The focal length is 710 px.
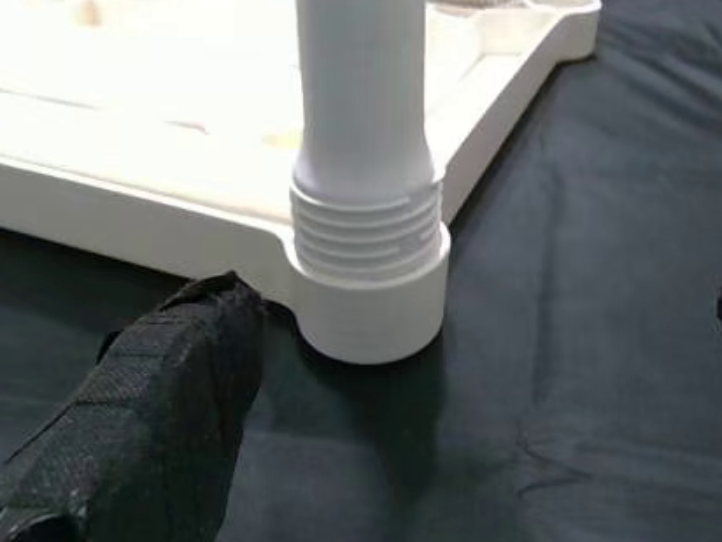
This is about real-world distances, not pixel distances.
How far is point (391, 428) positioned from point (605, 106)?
0.27m

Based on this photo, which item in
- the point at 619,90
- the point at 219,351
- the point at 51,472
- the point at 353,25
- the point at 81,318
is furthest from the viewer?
the point at 619,90

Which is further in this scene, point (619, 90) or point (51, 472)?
point (619, 90)

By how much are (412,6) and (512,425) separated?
0.12 m

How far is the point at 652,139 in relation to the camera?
0.36 m

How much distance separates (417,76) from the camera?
0.19 meters

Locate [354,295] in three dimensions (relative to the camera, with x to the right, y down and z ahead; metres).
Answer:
(-0.002, 0.007, 0.215)

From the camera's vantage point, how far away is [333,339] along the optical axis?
0.748 ft

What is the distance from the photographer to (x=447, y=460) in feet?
0.66

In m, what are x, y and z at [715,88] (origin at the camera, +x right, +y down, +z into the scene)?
(0.219, -0.112, 0.415)

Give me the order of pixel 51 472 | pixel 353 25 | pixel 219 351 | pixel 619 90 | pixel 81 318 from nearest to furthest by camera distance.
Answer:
pixel 51 472
pixel 219 351
pixel 353 25
pixel 81 318
pixel 619 90

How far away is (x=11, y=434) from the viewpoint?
21.8cm

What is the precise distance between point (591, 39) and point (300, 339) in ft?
1.09

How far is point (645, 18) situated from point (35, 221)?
463 millimetres

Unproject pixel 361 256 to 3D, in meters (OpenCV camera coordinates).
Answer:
(0.001, -0.004, 0.211)

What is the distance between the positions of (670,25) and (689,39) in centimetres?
3.4

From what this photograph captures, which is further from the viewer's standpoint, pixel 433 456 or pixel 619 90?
pixel 619 90

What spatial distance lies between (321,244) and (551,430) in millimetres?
87

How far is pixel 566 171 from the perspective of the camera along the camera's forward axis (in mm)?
337

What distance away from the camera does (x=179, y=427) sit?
0.08 meters

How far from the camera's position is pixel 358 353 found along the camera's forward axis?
228 millimetres

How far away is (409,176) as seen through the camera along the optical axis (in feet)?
0.66

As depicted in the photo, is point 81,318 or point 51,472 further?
point 81,318
